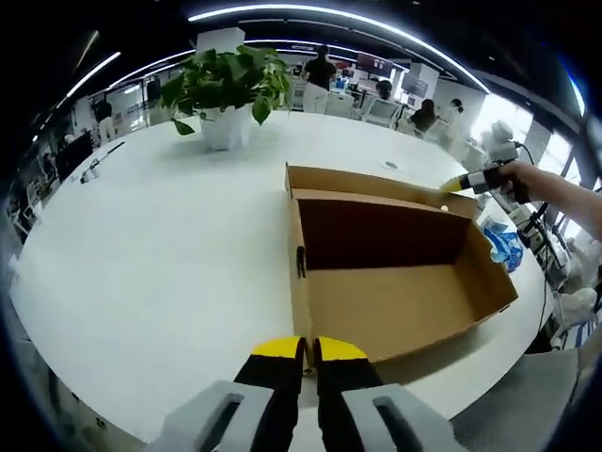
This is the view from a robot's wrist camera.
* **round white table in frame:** 1
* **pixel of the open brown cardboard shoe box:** (395, 301)
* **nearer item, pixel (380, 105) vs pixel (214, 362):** pixel (214, 362)
